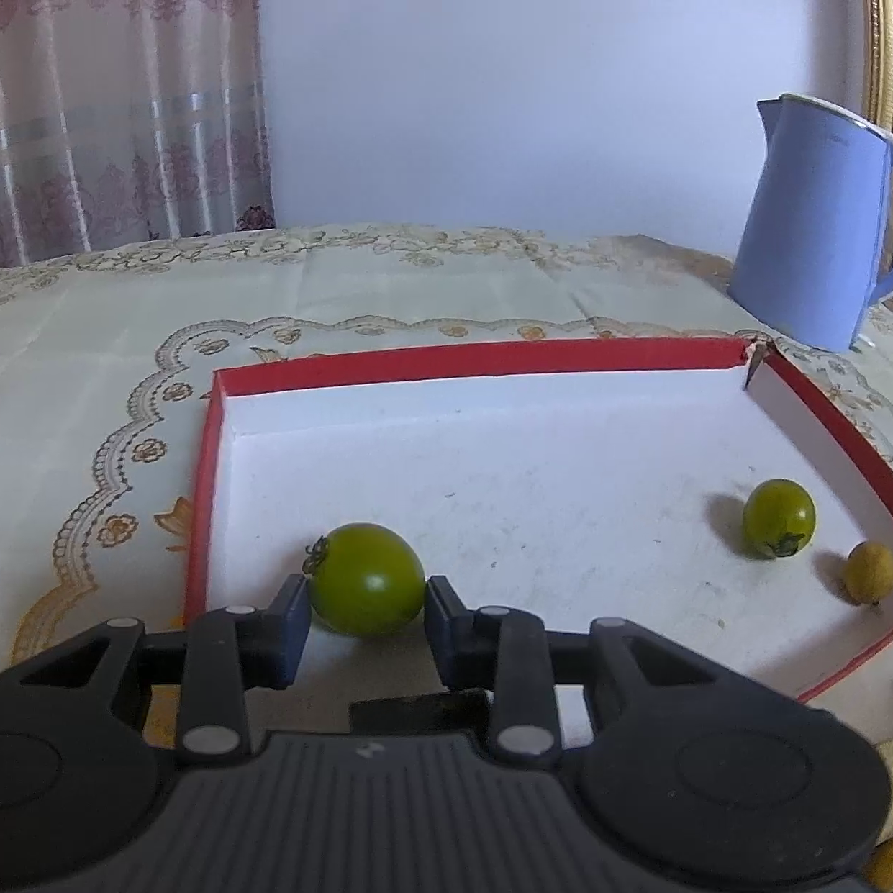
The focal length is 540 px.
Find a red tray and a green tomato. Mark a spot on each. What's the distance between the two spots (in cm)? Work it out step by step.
Red tray: pixel (455, 355), depth ≈ 24.1 cm
Green tomato: pixel (366, 578), depth ≈ 14.1 cm
Offset in the image plane ≈ 8.8 cm
Depth offset = 24.1 − 14.1 = 10.0 cm
Total distance = √(offset in the image plane² + depth offset²) = √(8.8² + 10.0²) = 13.3 cm
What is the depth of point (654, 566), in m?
0.182
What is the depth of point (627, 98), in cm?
74.8
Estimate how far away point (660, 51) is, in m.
0.657
